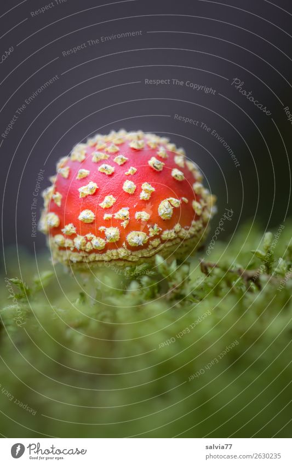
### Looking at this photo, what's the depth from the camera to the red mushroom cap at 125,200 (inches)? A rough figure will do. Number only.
7

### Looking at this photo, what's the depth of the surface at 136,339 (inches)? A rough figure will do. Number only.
6

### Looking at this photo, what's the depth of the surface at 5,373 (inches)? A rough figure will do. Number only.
6

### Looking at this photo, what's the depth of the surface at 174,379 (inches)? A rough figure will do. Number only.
6

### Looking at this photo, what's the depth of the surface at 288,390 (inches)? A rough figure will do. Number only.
6

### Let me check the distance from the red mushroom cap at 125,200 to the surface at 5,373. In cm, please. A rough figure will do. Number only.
6

